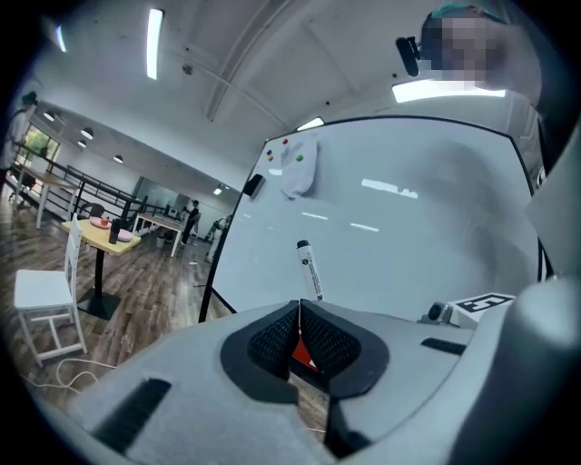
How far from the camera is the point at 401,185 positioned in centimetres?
31.6

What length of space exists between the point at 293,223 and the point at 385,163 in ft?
1.173

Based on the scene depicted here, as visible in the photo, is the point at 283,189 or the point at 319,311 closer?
the point at 319,311

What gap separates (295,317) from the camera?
0.312ft

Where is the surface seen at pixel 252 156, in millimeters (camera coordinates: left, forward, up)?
(1116, 3357, 2080)

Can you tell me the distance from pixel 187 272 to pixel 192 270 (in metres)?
0.223

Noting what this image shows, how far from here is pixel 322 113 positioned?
187.4cm

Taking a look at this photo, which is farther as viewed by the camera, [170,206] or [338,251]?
[170,206]

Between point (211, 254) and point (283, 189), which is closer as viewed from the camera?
point (283, 189)

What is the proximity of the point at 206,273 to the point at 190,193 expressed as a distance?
9.631 ft

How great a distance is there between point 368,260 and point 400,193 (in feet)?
0.675

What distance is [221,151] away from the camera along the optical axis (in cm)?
283.8

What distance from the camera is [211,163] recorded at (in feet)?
9.208

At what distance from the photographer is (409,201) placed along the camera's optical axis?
0.973 ft

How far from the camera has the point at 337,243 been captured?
375mm

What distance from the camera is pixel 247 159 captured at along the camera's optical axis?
3.301 m

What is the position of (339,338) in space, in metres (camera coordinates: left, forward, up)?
(-0.025, 0.063, -0.058)
